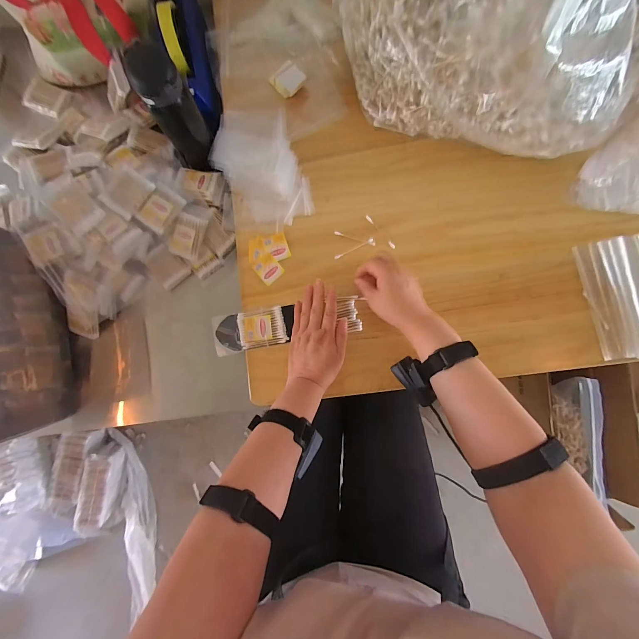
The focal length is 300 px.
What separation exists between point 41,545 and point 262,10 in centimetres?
139.0

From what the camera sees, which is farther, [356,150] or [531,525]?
[356,150]

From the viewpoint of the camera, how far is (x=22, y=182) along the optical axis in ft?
1.75

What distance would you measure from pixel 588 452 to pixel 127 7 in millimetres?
1164

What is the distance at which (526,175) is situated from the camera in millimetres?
512

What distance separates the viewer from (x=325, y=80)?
51.9cm

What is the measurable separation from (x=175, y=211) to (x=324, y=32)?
39.4cm

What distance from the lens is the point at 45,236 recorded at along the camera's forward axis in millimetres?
478

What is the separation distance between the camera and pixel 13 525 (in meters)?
0.84

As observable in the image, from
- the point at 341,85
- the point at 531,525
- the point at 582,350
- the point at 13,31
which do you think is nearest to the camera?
the point at 531,525

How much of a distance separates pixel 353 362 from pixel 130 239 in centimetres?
42.1

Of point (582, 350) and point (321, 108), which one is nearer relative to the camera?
point (582, 350)

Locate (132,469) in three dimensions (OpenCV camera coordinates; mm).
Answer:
(-580, 463, 928)

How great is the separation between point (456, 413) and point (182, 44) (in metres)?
0.70

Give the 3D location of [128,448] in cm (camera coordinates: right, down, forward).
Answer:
(-59.7, 40.4, 93.7)

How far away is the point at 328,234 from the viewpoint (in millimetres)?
505

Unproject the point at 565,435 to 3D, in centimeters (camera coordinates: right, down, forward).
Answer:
(52.8, 24.9, 64.3)

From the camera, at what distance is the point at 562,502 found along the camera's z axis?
26.9 cm

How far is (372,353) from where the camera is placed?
49.0 cm

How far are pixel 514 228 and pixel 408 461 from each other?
423 mm

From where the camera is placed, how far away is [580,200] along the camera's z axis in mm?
492

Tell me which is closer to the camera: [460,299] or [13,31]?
[460,299]

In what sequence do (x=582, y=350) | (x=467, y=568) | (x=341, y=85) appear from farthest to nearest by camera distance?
(x=467, y=568) > (x=341, y=85) > (x=582, y=350)
